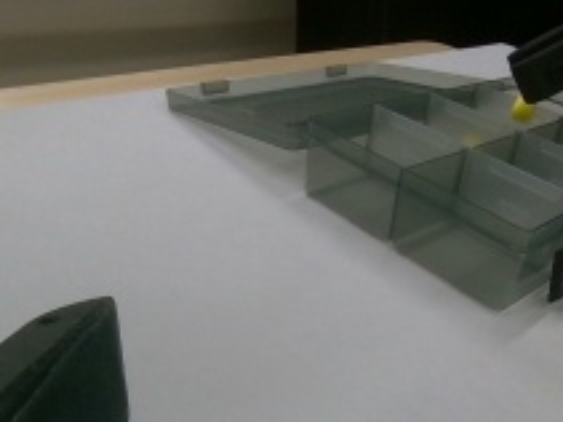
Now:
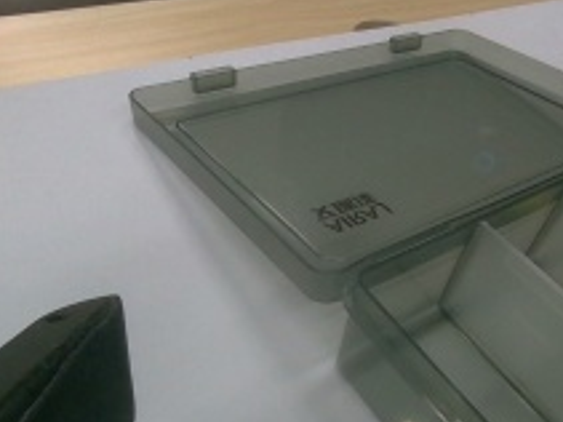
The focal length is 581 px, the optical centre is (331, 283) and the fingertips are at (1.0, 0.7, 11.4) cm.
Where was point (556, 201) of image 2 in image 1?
[424, 105]
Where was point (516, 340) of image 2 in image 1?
[407, 161]
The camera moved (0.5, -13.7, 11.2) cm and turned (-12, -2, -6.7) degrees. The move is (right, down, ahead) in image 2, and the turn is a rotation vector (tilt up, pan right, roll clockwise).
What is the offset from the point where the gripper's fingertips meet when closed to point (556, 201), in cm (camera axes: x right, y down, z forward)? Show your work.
Match in image 1: (424, 105)
Lens distortion: small
With the camera's turn undone = (424, 105) rotated by (12, 2, 6.7) degrees = (484, -26)
Parallax in y = -26 − 201 = -227 px
Pixels from centre = -26 − 283 = -309 px
Depth = (focal length × move down − pixels from centre × move ahead) ÷ parallax = (581 × (-13.7) − (-309) × 11.2) ÷ (-227) = (-7959.7 − (-3460.8)) ÷ (-227) = -4498.9 ÷ (-227) = 19.8 cm
Right of the camera = (x − centre x) × depth ÷ focal length = (556 − 331) × 19.8 ÷ 581 = 7.7 cm
Down from the camera = (y − centre y) × depth ÷ focal length = (201 − 283) × 19.8 ÷ 581 = -2.8 cm
Offset = (right, down, depth) − fingertips = (7.7, -2.8, 19.8) − (1.0, 0.7, 11.4) = (6.7, -3.5, 8.4) cm
Between the fingers? no
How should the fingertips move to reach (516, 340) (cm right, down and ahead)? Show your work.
Match in image 1: (407, 161)
Lens distortion: small
With the camera's turn undone = (407, 161) rotated by (12, 2, 6.7) degrees = (456, 37)
Parallax in y = 37 − 340 = -303 px
Pixels from centre = 37 − 283 = -246 px
Depth = (focal length × move down − pixels from centre × move ahead) ÷ parallax = (581 × (-13.7) − (-246) × 11.2) ÷ (-303) = (-7959.7 − (-2755.2)) ÷ (-303) = -5204.5 ÷ (-303) = 17.2 cm
Right of the camera = (x − centre x) × depth ÷ focal length = (516 − 331) × 17.2 ÷ 581 = 5.5 cm
Down from the camera = (y − centre y) × depth ÷ focal length = (340 − 283) × 17.2 ÷ 581 = 1.7 cm
Offset = (right, down, depth) − fingertips = (5.5, 1.7, 17.2) − (1.0, 0.7, 11.4) = (4.5, 1.0, 5.8) cm
Between the fingers? no
